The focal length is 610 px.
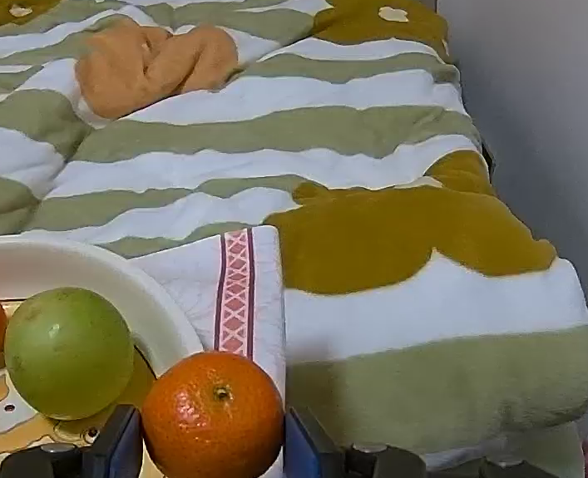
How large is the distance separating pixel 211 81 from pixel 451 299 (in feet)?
1.665

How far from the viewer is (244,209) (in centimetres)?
54.1

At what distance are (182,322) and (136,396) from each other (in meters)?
0.038

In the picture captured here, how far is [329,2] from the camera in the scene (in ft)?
3.125

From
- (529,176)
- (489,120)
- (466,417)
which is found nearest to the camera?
(466,417)

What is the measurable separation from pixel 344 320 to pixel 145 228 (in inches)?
8.65

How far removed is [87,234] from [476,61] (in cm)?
78.6

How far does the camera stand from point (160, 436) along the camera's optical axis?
133 mm

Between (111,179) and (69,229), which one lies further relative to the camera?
(111,179)

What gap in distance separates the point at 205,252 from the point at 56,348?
0.130 metres

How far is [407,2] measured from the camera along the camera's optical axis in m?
1.000

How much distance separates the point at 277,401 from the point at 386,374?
0.275 meters

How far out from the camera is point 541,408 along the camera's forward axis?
398 mm

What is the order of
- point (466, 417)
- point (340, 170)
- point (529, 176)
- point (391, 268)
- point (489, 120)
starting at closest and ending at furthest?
point (466, 417)
point (391, 268)
point (340, 170)
point (529, 176)
point (489, 120)

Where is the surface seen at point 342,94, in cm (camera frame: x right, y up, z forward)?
(6.2, 17.9, 75.9)

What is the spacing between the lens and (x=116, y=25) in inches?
33.84

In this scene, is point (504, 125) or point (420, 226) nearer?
point (420, 226)

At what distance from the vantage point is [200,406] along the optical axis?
13.2 centimetres

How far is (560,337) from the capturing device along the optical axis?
401 millimetres

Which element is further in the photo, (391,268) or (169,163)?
(169,163)

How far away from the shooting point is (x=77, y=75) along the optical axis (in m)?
0.739

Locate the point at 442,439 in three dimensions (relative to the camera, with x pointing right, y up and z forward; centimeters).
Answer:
(10.4, -13.3, 39.9)

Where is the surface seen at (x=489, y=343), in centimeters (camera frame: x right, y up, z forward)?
(13.3, -6.8, 40.0)
